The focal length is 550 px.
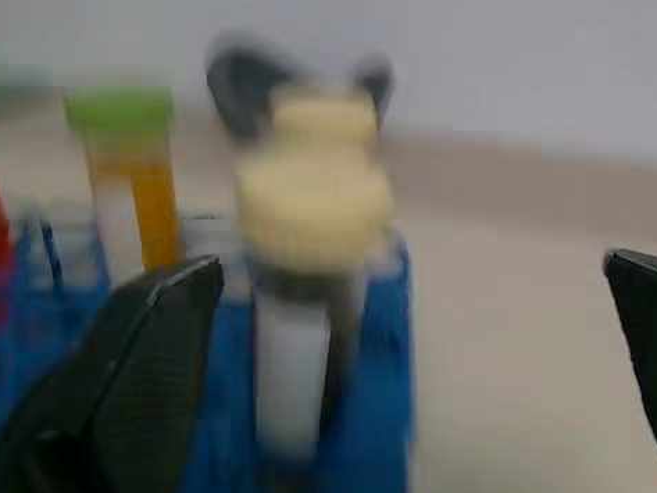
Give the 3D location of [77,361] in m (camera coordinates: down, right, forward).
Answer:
(0.013, -0.028, 0.063)

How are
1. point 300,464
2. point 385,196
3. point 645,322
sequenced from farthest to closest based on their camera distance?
point 300,464 > point 385,196 > point 645,322

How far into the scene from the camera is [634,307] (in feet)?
0.29

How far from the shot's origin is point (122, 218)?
200 mm

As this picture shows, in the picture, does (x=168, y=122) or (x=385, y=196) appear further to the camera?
(x=168, y=122)

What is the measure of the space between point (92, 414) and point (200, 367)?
0.101 feet

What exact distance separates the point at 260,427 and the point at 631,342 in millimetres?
103

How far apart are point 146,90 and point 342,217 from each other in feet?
0.37

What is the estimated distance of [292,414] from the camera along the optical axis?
0.15 metres

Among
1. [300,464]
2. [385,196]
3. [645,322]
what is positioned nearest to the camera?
[645,322]

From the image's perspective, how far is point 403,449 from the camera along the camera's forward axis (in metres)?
0.16

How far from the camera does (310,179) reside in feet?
0.40

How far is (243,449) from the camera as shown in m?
0.16

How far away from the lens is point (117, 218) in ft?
0.66

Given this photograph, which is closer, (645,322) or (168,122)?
(645,322)

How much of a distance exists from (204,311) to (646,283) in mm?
71

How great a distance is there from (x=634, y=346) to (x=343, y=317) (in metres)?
0.07

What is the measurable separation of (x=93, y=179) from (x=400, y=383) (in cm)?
12.6

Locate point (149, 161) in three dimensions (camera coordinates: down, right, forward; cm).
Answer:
(-2.9, -6.1, 19.2)

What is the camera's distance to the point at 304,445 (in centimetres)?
15.7

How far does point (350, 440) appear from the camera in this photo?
0.16m

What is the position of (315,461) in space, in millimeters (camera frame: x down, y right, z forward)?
(63, -4, 162)
